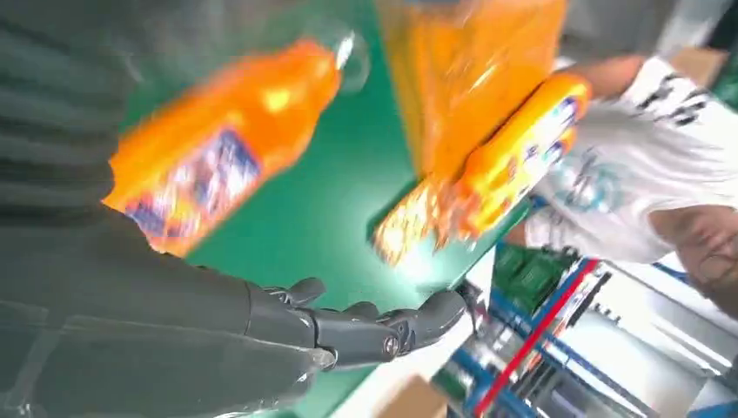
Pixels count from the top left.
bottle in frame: Yes.
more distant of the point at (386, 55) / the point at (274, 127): The point at (386, 55).
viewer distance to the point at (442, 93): 19.4 inches.
